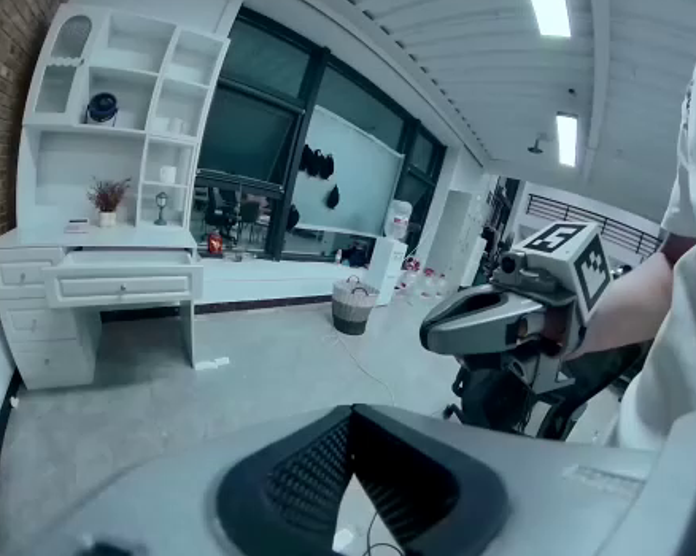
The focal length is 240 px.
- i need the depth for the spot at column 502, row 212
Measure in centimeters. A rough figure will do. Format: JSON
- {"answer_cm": 600}
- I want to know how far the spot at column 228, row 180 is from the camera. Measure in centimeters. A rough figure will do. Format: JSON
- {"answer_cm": 184}
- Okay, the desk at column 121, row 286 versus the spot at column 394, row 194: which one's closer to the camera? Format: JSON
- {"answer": "desk at column 121, row 286"}
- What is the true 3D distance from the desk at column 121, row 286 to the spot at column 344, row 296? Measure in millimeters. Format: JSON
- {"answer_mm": 1639}
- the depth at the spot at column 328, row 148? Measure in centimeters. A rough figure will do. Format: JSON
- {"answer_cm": 245}
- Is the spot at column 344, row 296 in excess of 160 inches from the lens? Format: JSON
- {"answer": false}
